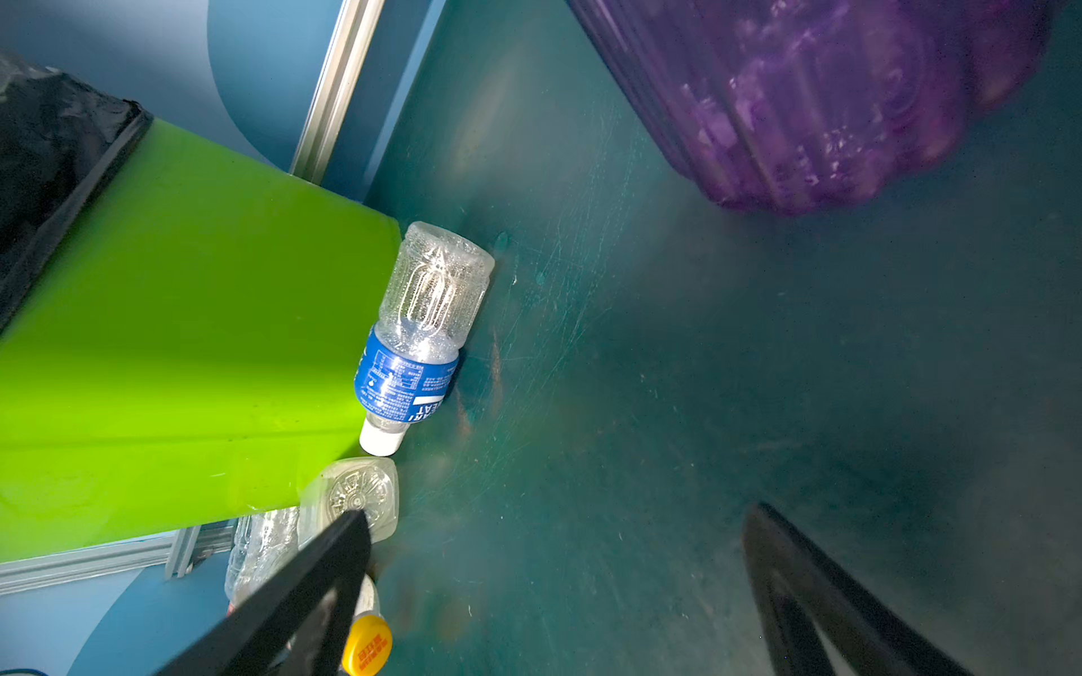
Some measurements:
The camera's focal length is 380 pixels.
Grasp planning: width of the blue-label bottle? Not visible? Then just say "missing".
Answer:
2.4 inches
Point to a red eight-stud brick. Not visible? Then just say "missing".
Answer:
missing
